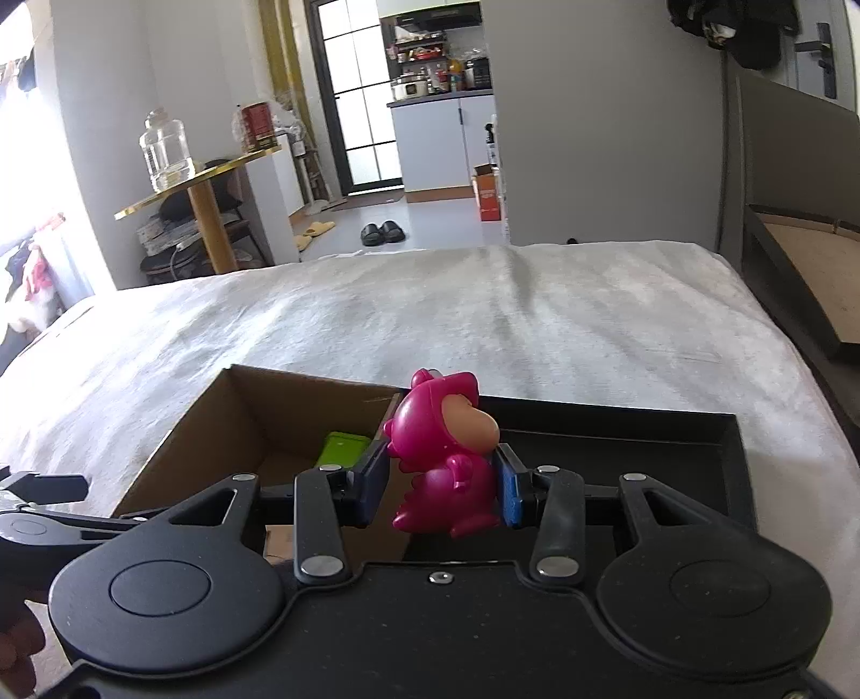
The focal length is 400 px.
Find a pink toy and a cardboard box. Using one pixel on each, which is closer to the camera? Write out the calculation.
Pink toy: at (440, 437), depth ~ 11.3 cm
Cardboard box: at (485, 178), depth ~ 192.4 cm
Comparison: 11.3 < 192.4
Closer to the camera: pink toy
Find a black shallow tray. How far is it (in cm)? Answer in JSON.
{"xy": [694, 452], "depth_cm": 24.9}
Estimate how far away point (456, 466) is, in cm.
10.9
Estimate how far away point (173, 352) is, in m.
0.518
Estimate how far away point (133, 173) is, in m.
1.203
